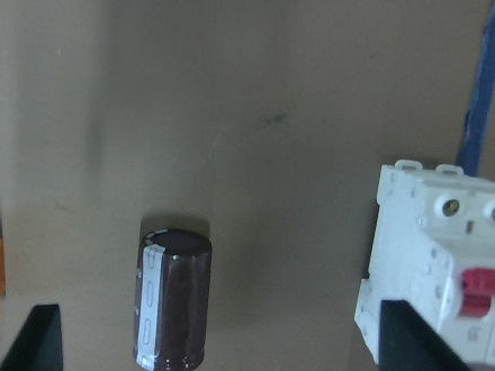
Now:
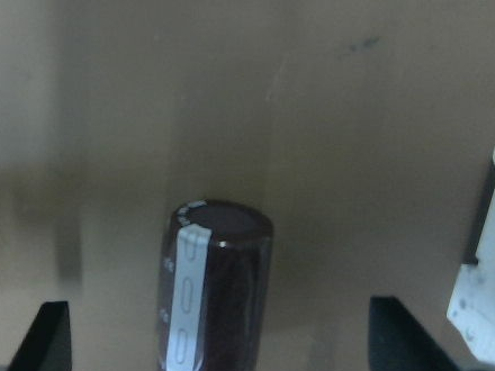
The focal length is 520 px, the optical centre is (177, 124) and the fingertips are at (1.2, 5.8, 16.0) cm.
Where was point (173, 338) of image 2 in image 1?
[142, 326]
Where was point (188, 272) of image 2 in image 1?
[150, 277]
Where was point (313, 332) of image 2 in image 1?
[253, 330]
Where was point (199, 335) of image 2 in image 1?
[158, 322]
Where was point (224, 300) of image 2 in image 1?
[174, 296]
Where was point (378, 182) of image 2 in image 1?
[293, 216]
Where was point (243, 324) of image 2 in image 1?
[189, 314]
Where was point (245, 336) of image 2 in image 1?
[192, 324]
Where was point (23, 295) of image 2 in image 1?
[38, 298]
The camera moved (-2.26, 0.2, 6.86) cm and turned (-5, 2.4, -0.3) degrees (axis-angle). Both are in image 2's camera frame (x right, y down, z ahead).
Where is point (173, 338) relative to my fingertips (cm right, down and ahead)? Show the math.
In image 1: (142, 326)
Lens distortion: small
Corrected for the turn = (142, 326) rotated by (5, -2.4, 0.3) degrees = (120, 276)
Disparity in y = 276 - 338 = -62 px
Pixels from centre = 276 - 124 = 152 px
Depth = (focal length * move down - pixels from centre * move ahead) / disparity = (520 * 0.2 - 152 * 6.86) / (-62) = (104 - 1042.72) / (-62) = -938.72 / (-62) = 15.1 cm
Right of the camera = (x - centre x) * depth / focal length = (173 - 177) * 15.1 / 520 = -0.1 cm
Down from the camera = (y - centre y) * depth / focal length = (338 - 124) * 15.1 / 520 = 6.2 cm
From the fingertips = (right, down, depth) - fingertips = (-0.1, 6.2, 15.1) - (1.2, 5.8, 16.0) = (-1.3, 0.4, -0.9) cm
Would closing now pinch that exact spot? yes
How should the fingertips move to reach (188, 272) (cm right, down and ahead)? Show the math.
In image 1: (150, 277)
Lens distortion: small
Corrected for the turn = (150, 277) rotated by (5, -2.4, 0.3) degrees = (128, 229)
Disparity in x = 128 - 188 = -60 px
Pixels from centre = 128 - 177 = -49 px
Depth = (focal length * move right - pixels from centre * move ahead) / disparity = (520 * (-2.26) - (-49) * 6.86) / (-60) = (-1175.2 - (-336.14)) / (-60) = -839.06 / (-60) = 14.0 cm
Right of the camera = (x - centre x) * depth / focal length = (188 - 177) * 14.0 / 520 = 0.3 cm
Down from the camera = (y - centre y) * depth / focal length = (272 - 124) * 14.0 / 520 = 4.0 cm
From the fingertips = (right, down, depth) - fingertips = (0.3, 4.0, 14.0) - (1.2, 5.8, 16.0) = (-0.9, -1.8, -2.0) cm
Would closing now pinch that exact spot? no
